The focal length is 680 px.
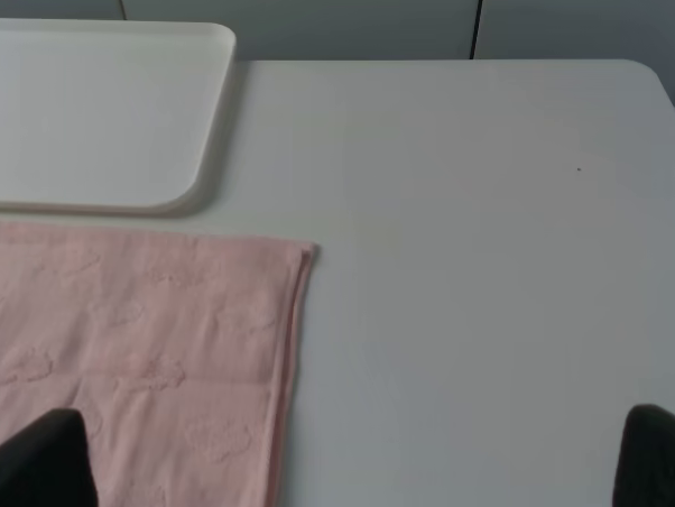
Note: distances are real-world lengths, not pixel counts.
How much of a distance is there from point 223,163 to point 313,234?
4.33 inches

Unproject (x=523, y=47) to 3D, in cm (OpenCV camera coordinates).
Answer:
(20.1, -22.3, 74.9)

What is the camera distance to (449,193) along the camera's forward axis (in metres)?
0.540

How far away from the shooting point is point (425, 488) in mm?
384

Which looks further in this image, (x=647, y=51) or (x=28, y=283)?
(x=647, y=51)

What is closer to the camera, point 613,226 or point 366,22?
point 613,226

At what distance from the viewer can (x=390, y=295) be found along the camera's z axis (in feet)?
1.545

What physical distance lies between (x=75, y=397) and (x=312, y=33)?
1.600ft

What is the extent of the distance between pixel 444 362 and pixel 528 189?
181 mm

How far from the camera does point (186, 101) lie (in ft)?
2.042

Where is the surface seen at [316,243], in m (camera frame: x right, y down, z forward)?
(-0.015, -0.007, 0.502)

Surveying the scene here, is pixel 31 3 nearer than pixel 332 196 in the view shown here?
No

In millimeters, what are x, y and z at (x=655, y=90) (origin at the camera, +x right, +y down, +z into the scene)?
(290, -149, 634)

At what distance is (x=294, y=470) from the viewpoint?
388mm

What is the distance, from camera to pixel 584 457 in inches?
15.62

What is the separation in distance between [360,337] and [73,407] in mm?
180

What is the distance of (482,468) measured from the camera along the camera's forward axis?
1.285 ft

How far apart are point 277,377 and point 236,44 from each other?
0.377 m

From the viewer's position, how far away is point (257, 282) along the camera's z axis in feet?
1.553

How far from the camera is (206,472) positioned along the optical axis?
0.378 m

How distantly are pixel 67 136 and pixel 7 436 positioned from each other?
0.928ft
